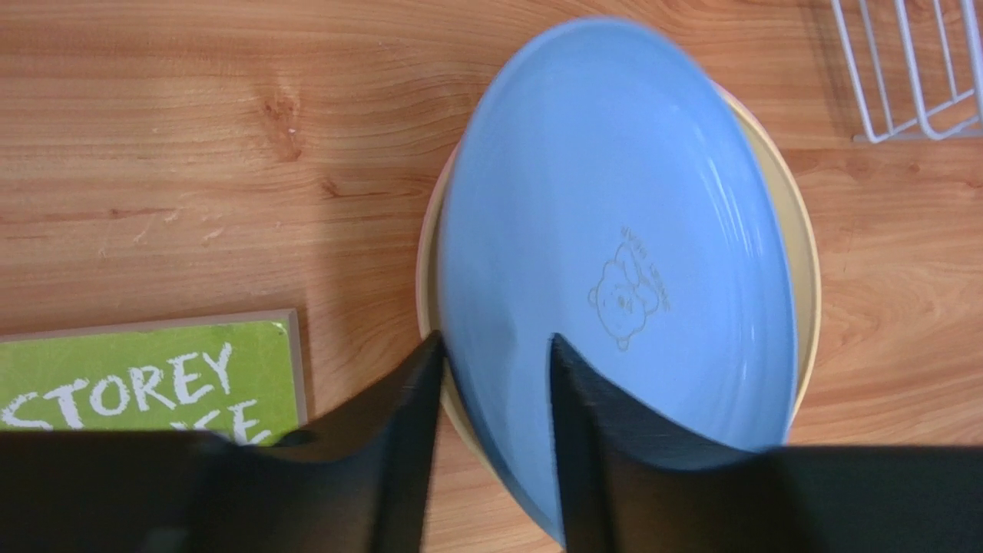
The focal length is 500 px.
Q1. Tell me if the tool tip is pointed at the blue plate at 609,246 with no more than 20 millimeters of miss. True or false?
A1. false

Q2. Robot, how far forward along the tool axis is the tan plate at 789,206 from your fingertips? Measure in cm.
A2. 9.0

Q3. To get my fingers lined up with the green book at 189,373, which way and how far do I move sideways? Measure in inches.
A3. 3.7 to the left

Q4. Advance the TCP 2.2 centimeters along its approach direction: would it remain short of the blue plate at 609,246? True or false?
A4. true

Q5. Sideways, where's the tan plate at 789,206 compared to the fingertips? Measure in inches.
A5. 5.2 to the right

